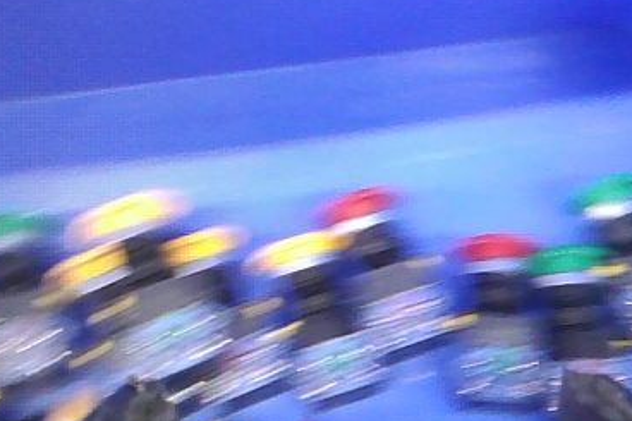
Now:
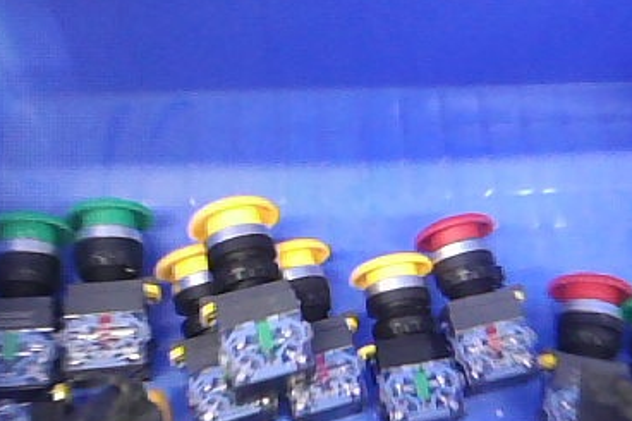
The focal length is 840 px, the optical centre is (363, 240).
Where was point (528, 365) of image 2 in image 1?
[440, 329]
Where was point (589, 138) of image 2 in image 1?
[487, 98]
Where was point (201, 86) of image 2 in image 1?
[94, 83]
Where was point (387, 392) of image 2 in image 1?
[309, 369]
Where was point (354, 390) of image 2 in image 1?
[279, 369]
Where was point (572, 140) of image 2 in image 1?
[471, 101]
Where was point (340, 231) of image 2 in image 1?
[250, 215]
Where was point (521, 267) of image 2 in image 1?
[426, 232]
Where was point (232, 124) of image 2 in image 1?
[130, 118]
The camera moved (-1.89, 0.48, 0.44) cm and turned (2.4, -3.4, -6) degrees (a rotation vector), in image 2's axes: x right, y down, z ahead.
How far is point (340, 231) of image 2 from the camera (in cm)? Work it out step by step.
In image 1: (250, 215)
Lens distortion: small
Without the rotation = (250, 215) rotated by (-2.4, 3.4, 6) degrees = (302, 241)
Parallax in x = 302 - 340 = -38 px
Pixels from centre = 302 - 363 = -61 px
Depth = (focal length * move right - pixels from centre * move ahead) / parallax = (840 * (-1.89) - (-61) * 0.44) / (-38) = (-1587.6 - (-26.84)) / (-38) = -1560.76 / (-38) = 41.1 cm
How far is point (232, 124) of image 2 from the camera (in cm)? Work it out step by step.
In image 1: (130, 118)
Lens distortion: small
Without the rotation = (130, 118) rotated by (-2.4, 3.4, 6) degrees = (196, 135)
Parallax in x = 196 - 232 = -36 px
Pixels from centre = 196 - 363 = -167 px
Depth = (focal length * move right - pixels from centre * move ahead) / parallax = (840 * (-1.89) - (-167) * 0.44) / (-36) = (-1587.6 - (-73.48)) / (-36) = -1514.12 / (-36) = 42.1 cm
